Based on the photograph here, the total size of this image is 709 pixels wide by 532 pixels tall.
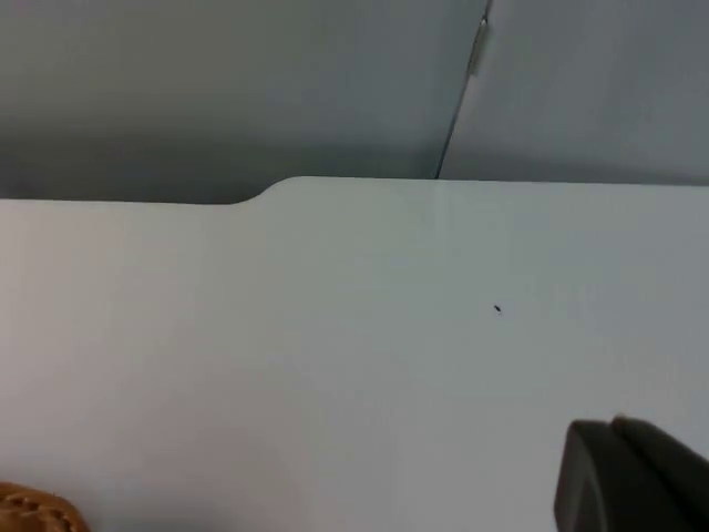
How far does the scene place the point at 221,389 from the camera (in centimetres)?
46.8

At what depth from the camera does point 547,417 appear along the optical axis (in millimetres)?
477

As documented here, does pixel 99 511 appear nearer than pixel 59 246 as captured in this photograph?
Yes

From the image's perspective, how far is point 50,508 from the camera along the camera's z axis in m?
0.374

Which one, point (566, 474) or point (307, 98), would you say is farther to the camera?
point (307, 98)

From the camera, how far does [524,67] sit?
20.00 inches

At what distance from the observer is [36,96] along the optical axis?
20.72 inches

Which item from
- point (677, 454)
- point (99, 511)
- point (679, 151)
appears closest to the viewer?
point (677, 454)

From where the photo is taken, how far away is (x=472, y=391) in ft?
1.580

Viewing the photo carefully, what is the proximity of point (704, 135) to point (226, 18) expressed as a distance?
1.277 ft

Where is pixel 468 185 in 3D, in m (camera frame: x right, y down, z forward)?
(0.097, -0.084, 0.572)

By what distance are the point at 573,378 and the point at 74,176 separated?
0.451 m

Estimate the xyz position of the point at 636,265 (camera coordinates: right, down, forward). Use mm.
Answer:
(227, -16, 545)

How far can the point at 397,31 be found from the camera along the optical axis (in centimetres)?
47.8

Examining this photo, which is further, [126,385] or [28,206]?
[28,206]

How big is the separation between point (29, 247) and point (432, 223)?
310 mm

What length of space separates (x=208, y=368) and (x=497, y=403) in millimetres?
205

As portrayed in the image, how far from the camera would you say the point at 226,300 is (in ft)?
1.645

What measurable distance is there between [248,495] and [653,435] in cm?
36.1

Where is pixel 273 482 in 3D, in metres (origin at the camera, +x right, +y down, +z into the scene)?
(-0.052, 0.128, 0.440)

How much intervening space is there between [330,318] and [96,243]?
7.38 inches

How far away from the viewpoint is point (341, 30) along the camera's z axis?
47.8 centimetres

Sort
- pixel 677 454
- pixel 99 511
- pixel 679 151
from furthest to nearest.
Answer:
1. pixel 679 151
2. pixel 99 511
3. pixel 677 454
